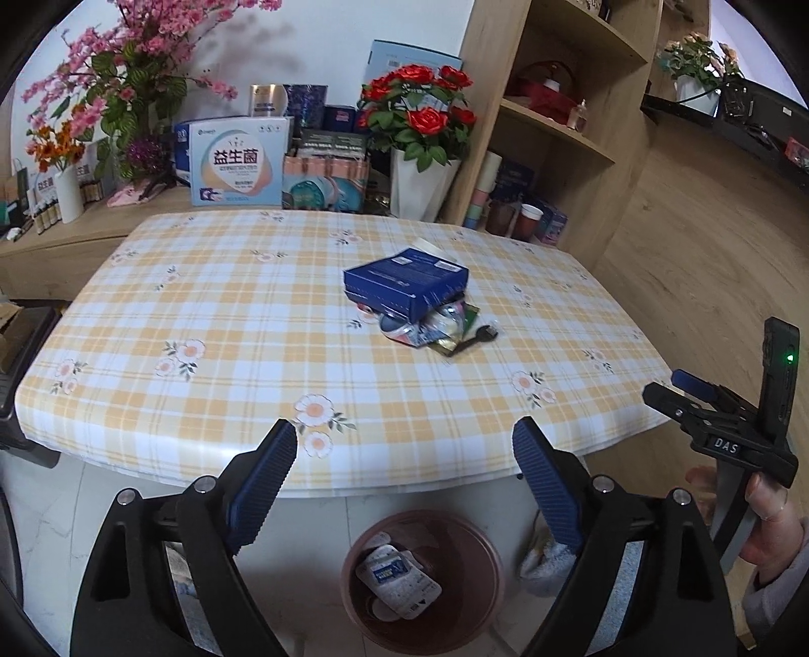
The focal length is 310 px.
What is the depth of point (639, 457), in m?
0.66
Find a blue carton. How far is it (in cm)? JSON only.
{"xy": [403, 286], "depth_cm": 37.6}
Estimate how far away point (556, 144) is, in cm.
85.8
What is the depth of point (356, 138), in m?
0.71
